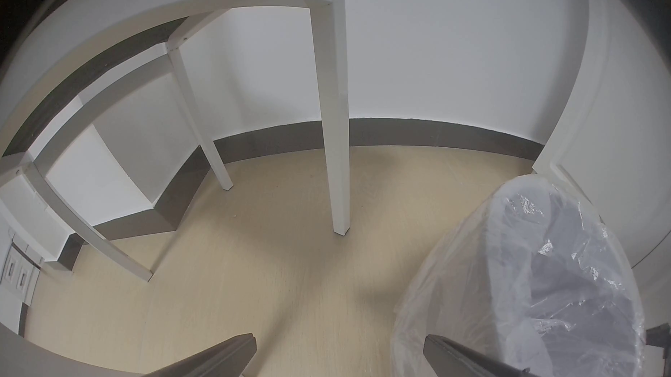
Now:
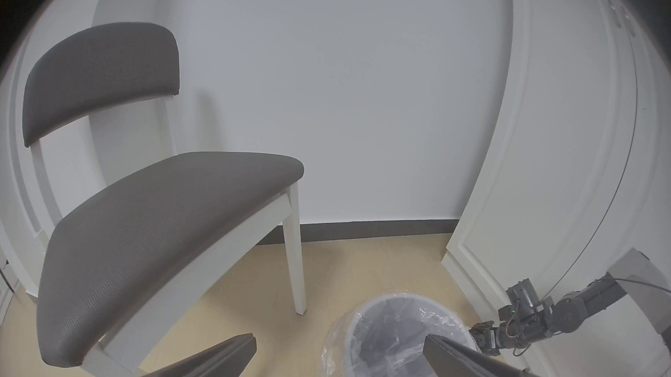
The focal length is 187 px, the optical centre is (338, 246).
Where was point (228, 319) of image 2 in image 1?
[238, 243]
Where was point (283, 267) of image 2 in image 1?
[316, 175]
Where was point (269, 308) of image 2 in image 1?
[295, 227]
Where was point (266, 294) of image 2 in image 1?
[292, 209]
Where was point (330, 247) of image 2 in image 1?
[379, 152]
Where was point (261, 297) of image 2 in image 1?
[284, 213]
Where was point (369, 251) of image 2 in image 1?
[433, 161]
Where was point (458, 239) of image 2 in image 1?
[551, 157]
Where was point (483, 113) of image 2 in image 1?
out of view
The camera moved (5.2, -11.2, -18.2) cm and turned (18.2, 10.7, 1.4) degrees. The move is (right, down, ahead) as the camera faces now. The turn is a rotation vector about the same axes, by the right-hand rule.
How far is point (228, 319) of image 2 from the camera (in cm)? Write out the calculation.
In image 1: (238, 243)
Lens distortion: too large to triangulate
Depth ≈ 50.4 cm
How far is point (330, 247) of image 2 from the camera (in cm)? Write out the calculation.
In image 1: (379, 152)
Lens distortion: too large to triangulate
Depth ≈ 80.7 cm
